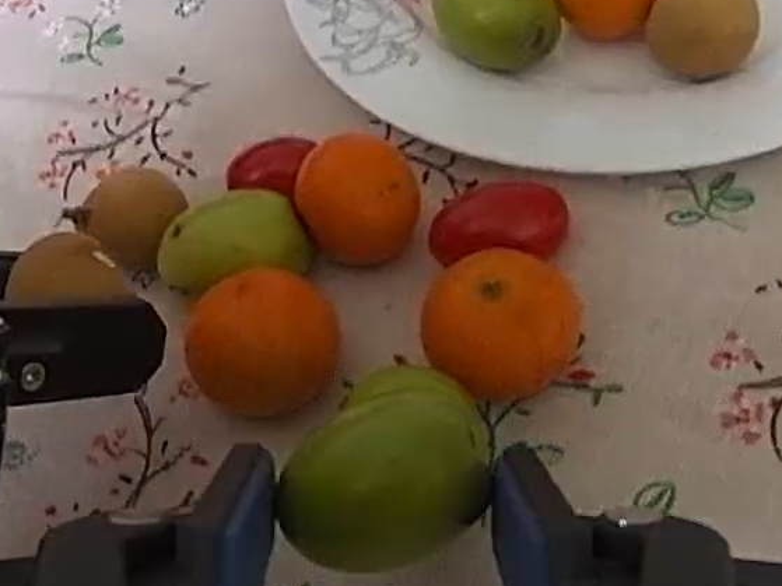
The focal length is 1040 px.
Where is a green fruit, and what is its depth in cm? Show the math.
Pixel: (384, 480)
Edge pixels: (311, 562), (468, 394)
Span in the image = sqrt((468 - 311)**2 + (562 - 394)**2) = 230 px
Real span ~ 3.2 cm
Depth = focal length * real span / span in the image = 1040 * 3.2 / 230 = 14.5 cm
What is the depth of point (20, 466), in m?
0.235
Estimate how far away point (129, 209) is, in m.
0.250
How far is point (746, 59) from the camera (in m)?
0.248
